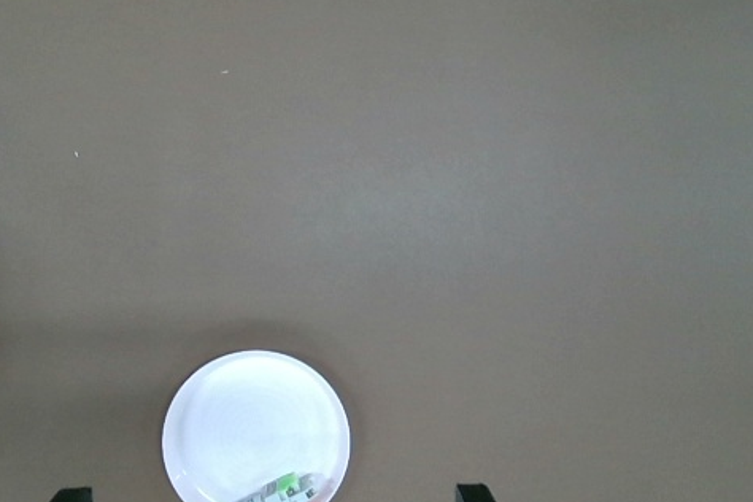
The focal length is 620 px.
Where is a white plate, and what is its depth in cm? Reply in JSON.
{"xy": [256, 418], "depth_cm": 61.7}
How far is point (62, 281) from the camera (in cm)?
61.0
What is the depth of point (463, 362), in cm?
62.3
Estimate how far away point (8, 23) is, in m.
0.599
